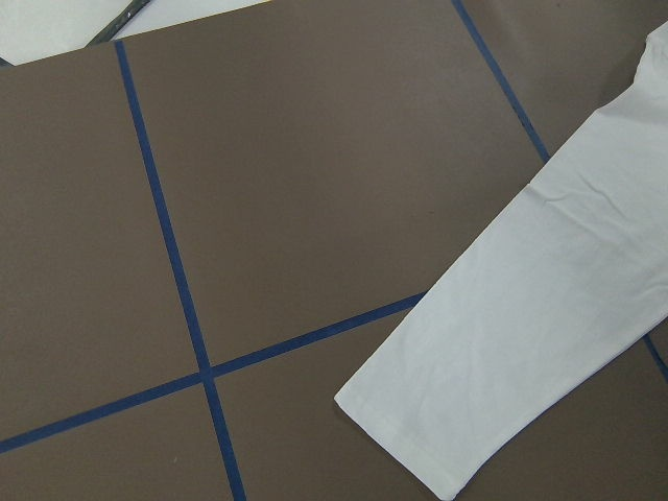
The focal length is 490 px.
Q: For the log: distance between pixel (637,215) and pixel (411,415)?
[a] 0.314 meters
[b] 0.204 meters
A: [a]
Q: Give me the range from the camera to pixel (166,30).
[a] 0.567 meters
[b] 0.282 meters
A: [a]
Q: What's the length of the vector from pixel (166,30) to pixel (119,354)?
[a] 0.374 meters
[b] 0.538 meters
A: [a]
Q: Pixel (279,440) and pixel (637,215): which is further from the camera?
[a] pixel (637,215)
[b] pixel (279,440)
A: [a]
